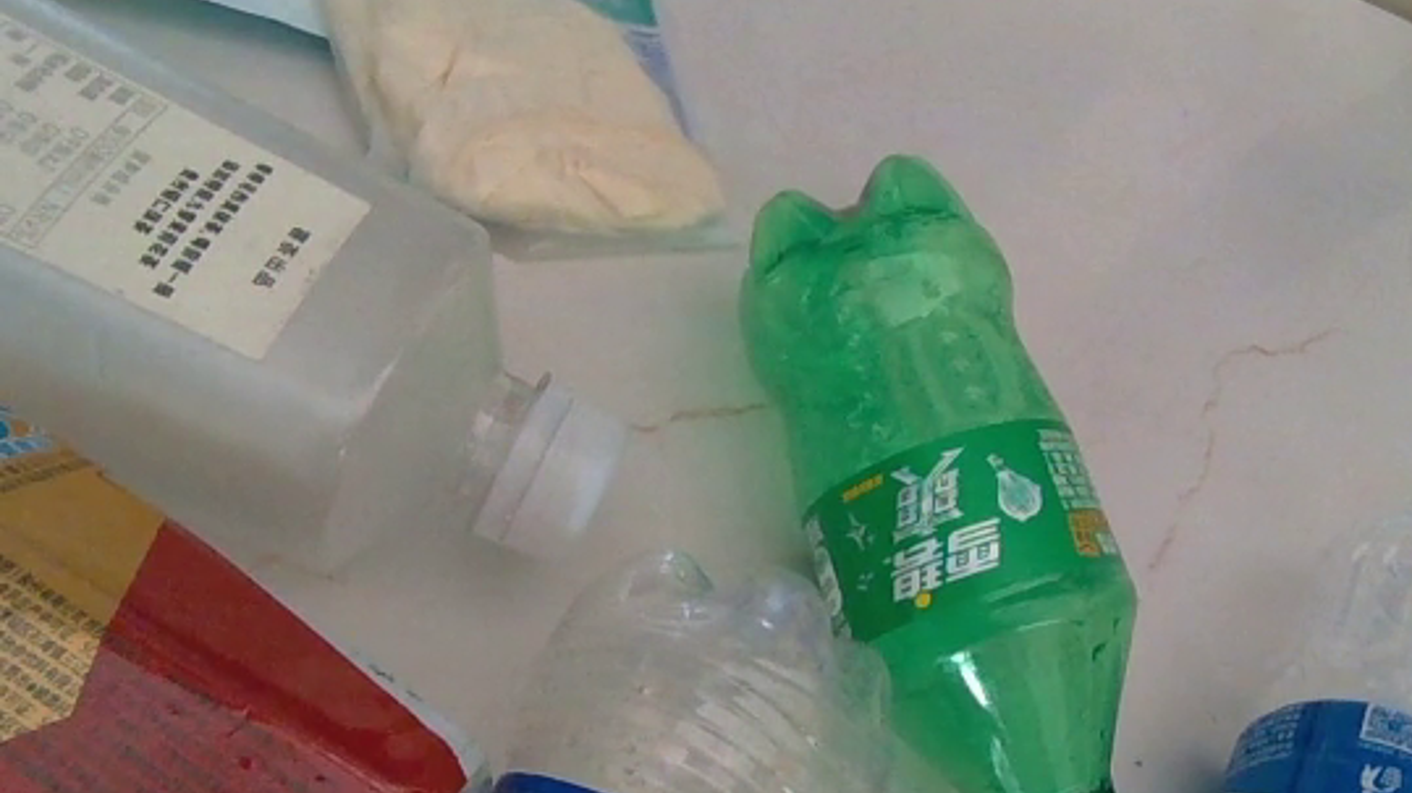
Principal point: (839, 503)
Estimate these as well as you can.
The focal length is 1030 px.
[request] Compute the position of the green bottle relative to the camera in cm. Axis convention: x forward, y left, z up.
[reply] (18.8, -2.2, -0.8)
